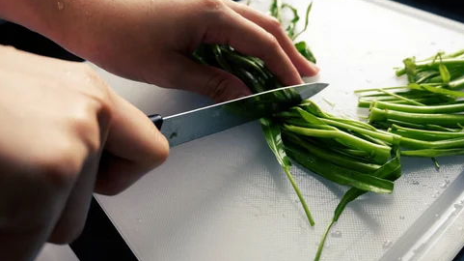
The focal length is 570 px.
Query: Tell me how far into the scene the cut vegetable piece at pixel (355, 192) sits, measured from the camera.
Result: 33.5 cm.
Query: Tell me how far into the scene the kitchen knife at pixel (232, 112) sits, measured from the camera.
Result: 36.3 cm.
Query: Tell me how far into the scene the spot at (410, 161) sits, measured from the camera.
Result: 35.8 cm.
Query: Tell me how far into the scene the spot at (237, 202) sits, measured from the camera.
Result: 34.4 cm.
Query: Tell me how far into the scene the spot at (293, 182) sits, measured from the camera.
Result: 34.2 cm.
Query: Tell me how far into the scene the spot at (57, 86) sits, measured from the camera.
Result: 22.7 cm.
